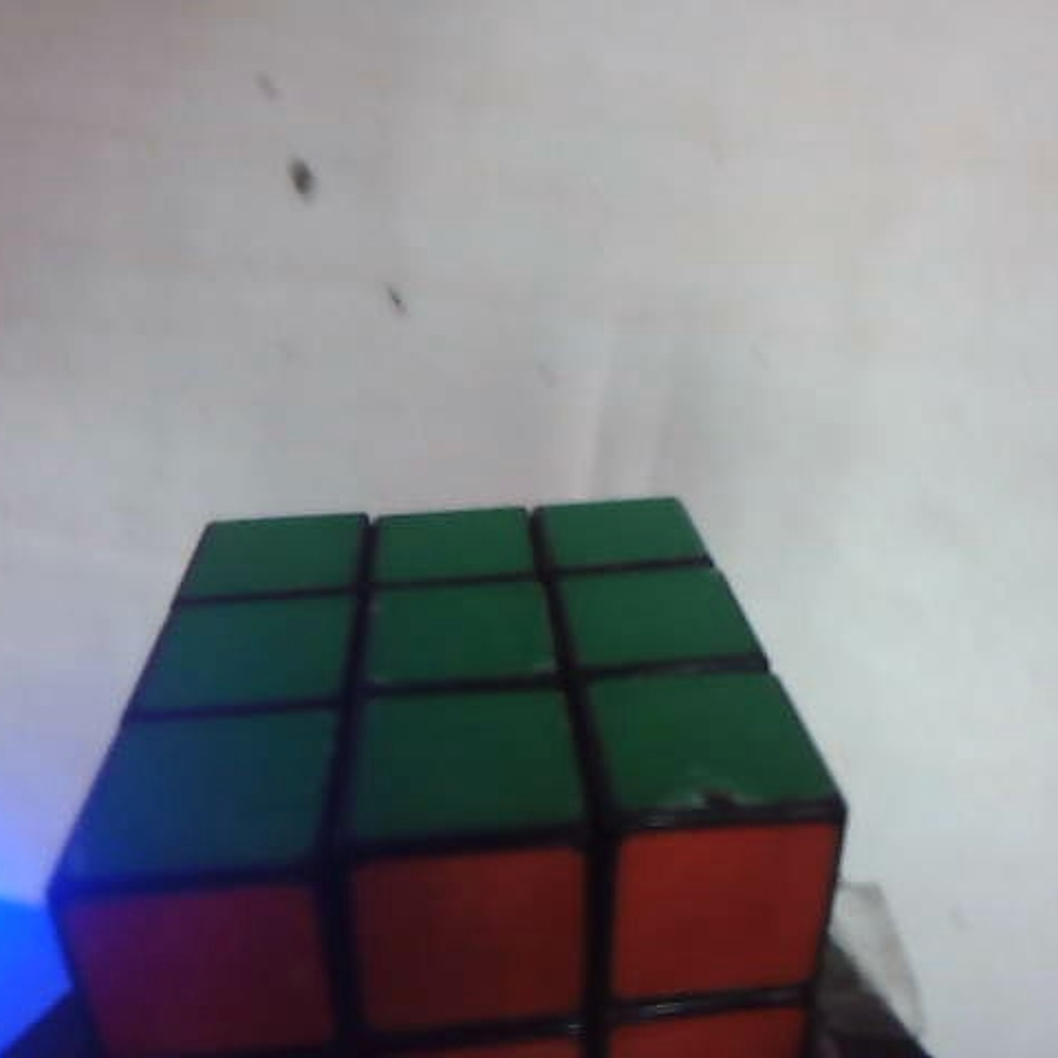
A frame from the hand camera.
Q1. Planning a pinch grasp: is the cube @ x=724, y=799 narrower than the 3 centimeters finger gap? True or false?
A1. true

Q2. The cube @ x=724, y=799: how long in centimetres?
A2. 2.6 centimeters

